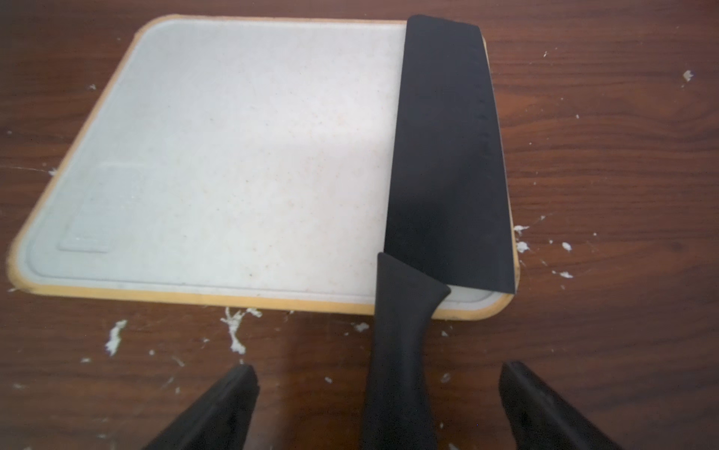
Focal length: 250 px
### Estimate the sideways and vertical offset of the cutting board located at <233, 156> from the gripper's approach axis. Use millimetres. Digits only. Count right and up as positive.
[-85, 54]

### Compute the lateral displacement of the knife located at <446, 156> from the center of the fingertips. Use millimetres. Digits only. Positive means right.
47

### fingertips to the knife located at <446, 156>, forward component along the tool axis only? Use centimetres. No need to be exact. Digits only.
9

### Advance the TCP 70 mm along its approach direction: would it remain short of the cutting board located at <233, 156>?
Yes

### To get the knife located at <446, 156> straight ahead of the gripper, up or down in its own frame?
up

